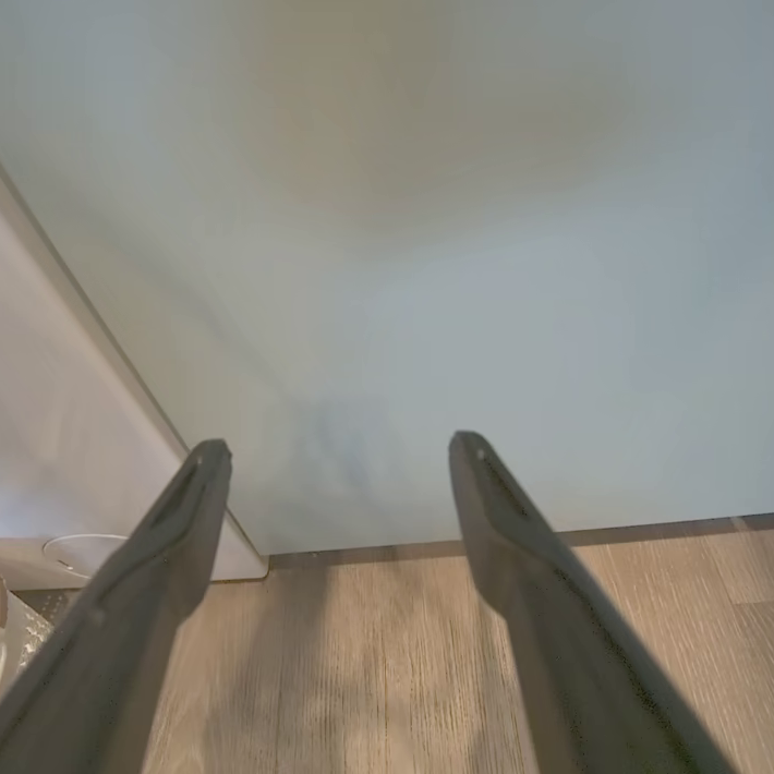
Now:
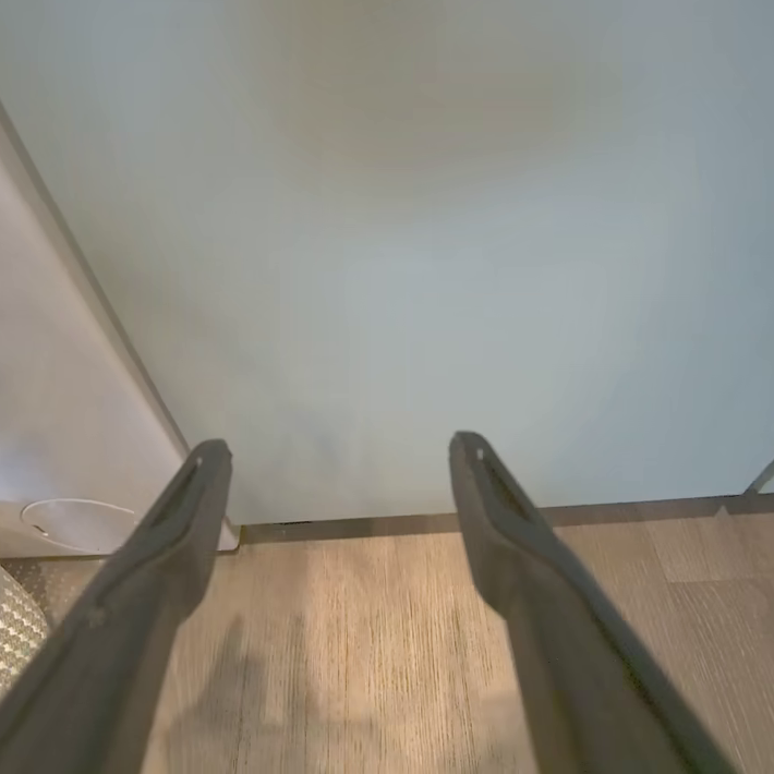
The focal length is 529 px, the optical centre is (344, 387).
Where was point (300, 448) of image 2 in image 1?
[325, 476]
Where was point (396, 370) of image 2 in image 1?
[425, 392]
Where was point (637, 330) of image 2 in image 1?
[698, 338]
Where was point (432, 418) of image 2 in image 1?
hidden
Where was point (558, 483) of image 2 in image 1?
[604, 500]
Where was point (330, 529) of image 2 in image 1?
[363, 552]
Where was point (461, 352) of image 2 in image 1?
[498, 370]
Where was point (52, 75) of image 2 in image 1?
[22, 91]
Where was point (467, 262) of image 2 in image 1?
[501, 271]
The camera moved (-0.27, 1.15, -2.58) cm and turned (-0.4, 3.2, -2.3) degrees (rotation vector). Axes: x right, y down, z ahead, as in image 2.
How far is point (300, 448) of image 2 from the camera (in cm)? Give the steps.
Match in image 1: (325, 476)
Lens distortion: small
With the camera's turn undone = (325, 476) rotated by (0.4, -3.2, 2.3) degrees = (292, 471)
Disparity in y = 471 - 448 = 23 px
Pixels from centre = 471 - 387 = 84 px
Depth = (focal length * move down - pixels from centre * move ahead) / disparity = (529 * 1.15 - 84 * (-2.58)) / 23 = (608.35 - (-216.72)) / 23 = 825.07 / 23 = 35.9 cm
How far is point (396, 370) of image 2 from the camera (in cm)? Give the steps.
Match in image 1: (425, 392)
Lens distortion: small
With the camera's turn undone = (425, 392) rotated by (0.4, -3.2, 2.3) degrees = (395, 391)
Disparity in y = 391 - 370 = 21 px
Pixels from centre = 391 - 387 = 4 px
Depth = (focal length * move down - pixels from centre * move ahead) / disparity = (529 * 1.15 - 4 * (-2.58)) / 21 = (608.35 - (-10.32)) / 21 = 618.67 / 21 = 29.5 cm
